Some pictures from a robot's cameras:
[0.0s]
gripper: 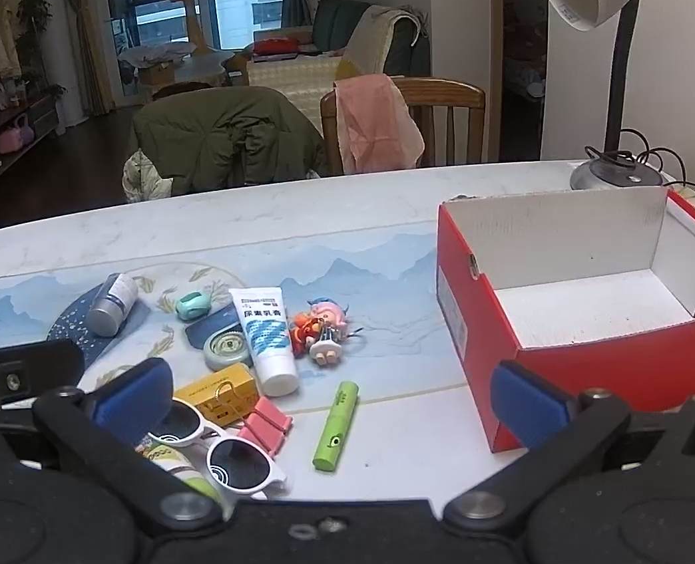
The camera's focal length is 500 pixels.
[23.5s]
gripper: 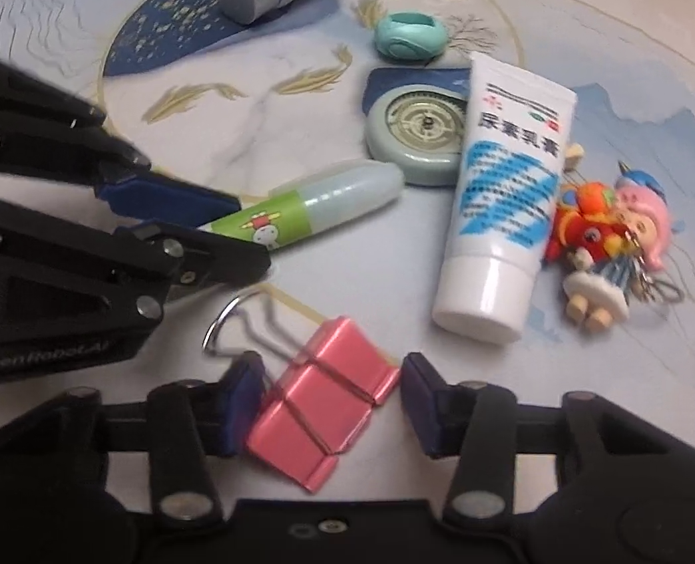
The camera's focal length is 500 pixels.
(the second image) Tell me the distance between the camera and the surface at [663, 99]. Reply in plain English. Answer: The surface at [663, 99] is at a depth of 24.2 cm.
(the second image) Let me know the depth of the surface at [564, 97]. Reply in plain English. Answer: Seen from the camera, the surface at [564, 97] lies at a depth of 19.3 cm.
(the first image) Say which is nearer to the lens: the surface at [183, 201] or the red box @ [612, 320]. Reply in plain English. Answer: Depth-wise, of the surface at [183, 201] and the red box @ [612, 320], the nearer is the red box @ [612, 320].
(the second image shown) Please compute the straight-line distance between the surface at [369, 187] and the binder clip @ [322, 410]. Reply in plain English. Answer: The straight-line distance between the surface at [369, 187] and the binder clip @ [322, 410] is 9.0 cm.
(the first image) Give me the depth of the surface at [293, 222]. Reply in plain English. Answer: The estimated depth of the surface at [293, 222] from the camera is 67.3 cm.
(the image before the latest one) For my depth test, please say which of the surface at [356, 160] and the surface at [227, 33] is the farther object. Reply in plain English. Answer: In terms of distance to the camera, between the surface at [356, 160] and the surface at [227, 33] the larger belongs to the surface at [227, 33].
